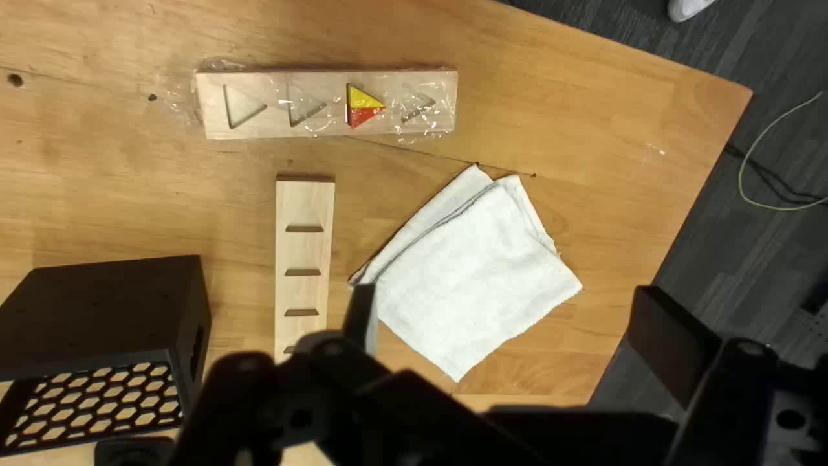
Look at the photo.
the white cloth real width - 210 mm
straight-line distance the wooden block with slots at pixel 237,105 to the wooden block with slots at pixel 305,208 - 106 mm
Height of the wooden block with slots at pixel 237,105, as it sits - 29 mm
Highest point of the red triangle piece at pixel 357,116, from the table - 28 mm
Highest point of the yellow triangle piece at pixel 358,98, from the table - 29 mm
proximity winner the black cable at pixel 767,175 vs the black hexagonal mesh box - The black hexagonal mesh box
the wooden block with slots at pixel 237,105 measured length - 213 mm
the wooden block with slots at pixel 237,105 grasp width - 52 mm
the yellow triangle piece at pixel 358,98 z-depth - 391 mm
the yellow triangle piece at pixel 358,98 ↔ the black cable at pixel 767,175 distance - 2027 mm
